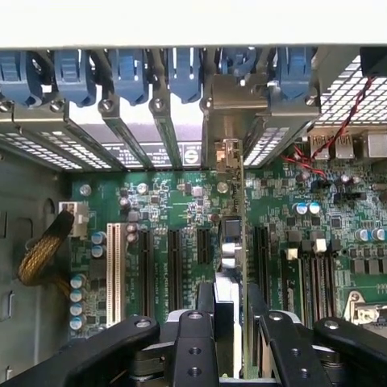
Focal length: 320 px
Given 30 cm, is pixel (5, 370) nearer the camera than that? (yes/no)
yes
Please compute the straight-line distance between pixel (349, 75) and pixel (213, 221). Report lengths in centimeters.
I get 13.0 cm.
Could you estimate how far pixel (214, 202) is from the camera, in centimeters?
Its depth is about 23.2 cm.
